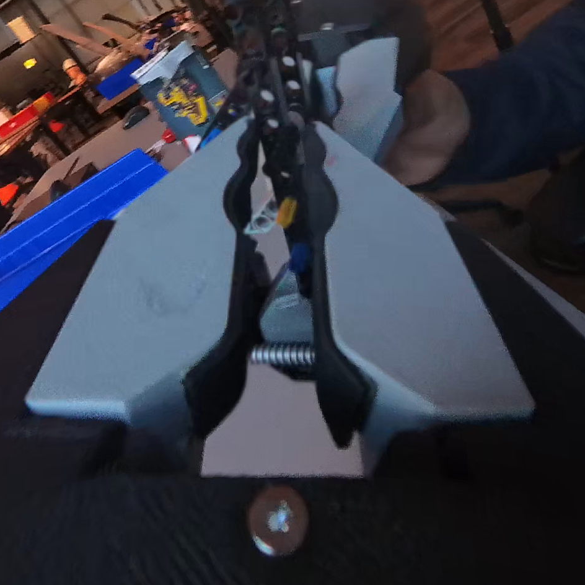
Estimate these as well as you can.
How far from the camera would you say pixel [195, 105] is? 784 mm
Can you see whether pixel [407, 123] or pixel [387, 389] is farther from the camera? pixel [407, 123]
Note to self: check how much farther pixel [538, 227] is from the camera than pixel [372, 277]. 336 mm
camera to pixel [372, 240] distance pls 91 mm
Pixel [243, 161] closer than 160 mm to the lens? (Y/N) Y
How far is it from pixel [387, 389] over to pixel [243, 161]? 60 mm
